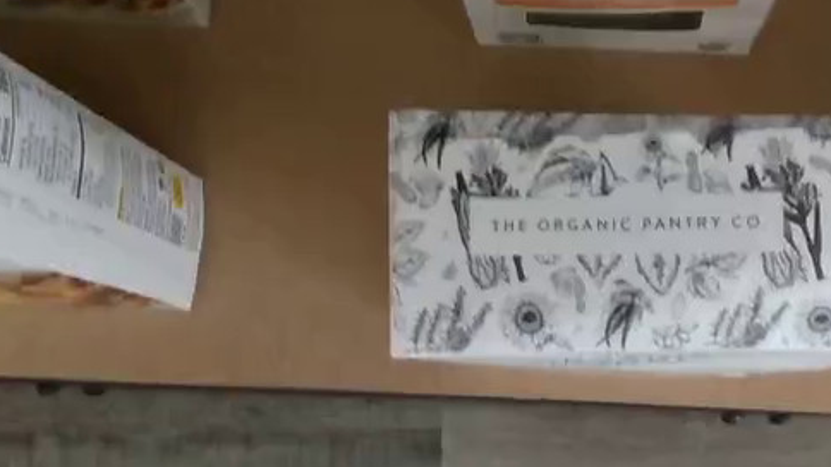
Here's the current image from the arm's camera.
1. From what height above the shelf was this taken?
17 inches.
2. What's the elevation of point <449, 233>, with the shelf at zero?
7 inches.
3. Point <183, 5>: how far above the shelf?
1 inch.
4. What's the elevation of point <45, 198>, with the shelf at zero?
6 inches.
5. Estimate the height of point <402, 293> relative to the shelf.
7 inches.
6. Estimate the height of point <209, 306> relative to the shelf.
0 inches.
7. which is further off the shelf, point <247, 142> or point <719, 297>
Point <719, 297>.
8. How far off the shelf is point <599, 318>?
7 inches.
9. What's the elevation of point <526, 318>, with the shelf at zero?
7 inches.
